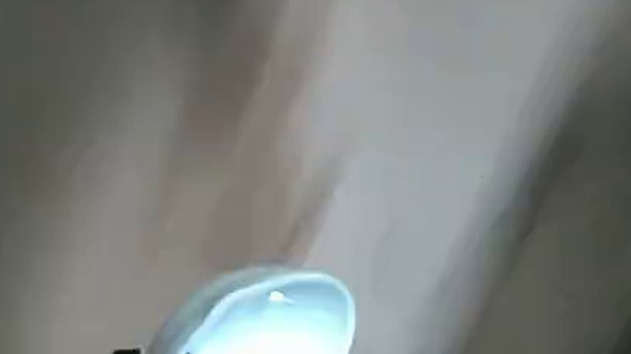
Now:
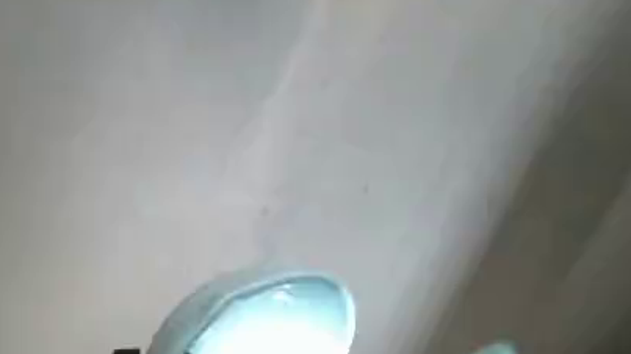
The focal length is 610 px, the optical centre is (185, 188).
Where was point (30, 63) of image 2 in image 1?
[129, 145]
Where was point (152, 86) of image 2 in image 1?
[222, 154]
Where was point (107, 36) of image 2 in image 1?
[187, 118]
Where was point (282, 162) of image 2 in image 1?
[325, 205]
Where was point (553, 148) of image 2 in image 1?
[555, 171]
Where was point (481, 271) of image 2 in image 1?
[498, 285]
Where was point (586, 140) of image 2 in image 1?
[584, 161]
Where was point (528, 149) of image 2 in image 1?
[533, 174]
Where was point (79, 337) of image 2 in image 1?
out of view
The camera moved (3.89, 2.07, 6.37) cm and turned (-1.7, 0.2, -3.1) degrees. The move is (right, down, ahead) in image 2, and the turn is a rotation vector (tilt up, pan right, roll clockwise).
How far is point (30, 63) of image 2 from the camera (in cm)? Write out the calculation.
Match in image 1: (129, 145)
Lens distortion: small
With the camera's turn undone = (129, 145) rotated by (1.7, -0.2, 3.1) degrees = (130, 124)
Disparity in x = 130 - 30 = 100 px
Pixels from centre = 130 - 185 = -55 px
Depth = (focal length * move right - pixels from centre * move ahead) / disparity = (610 * 3.89 - (-55) * 6.37) / 100 = (2372.9 - (-350.35)) / 100 = 2723.25 / 100 = 27.2 cm
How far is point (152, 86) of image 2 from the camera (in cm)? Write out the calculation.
Match in image 1: (222, 154)
Lens distortion: small
With the camera's turn undone = (222, 154) rotated by (1.7, -0.2, 3.1) degrees = (222, 138)
Disparity in x = 222 - 152 = 70 px
Pixels from centre = 222 - 185 = 37 px
Depth = (focal length * move right - pixels from centre * move ahead) / disparity = (610 * 3.89 - 37 * 6.37) / 70 = (2372.9 - 235.69) / 70 = 2137.21 / 70 = 30.5 cm
